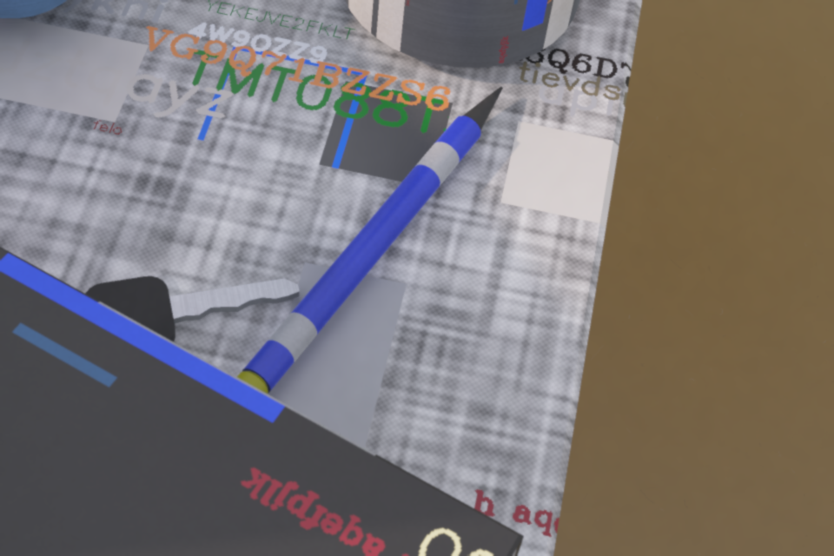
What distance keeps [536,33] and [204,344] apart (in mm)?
134

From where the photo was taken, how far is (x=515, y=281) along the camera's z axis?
1.254 ft

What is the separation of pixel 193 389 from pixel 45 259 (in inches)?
5.03

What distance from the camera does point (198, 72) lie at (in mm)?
416

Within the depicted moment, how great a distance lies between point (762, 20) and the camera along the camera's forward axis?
133.1 centimetres

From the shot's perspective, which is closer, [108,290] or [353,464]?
[353,464]

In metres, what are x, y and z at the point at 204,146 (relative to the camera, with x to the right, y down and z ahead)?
(-0.059, -0.037, 0.401)

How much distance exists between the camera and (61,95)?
407mm

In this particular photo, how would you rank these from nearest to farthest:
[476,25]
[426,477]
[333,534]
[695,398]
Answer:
[333,534], [426,477], [476,25], [695,398]

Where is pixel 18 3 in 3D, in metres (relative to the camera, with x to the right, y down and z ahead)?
(-0.110, -0.076, 0.398)

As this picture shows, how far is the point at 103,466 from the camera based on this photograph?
25.2cm

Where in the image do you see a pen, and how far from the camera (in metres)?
(366, 249), 0.374 metres

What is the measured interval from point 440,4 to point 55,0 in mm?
108

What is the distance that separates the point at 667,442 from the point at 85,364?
0.84 meters

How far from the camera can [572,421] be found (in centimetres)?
36.0

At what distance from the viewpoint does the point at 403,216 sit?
0.38m

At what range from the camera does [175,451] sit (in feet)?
0.84

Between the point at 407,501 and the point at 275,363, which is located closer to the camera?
the point at 407,501
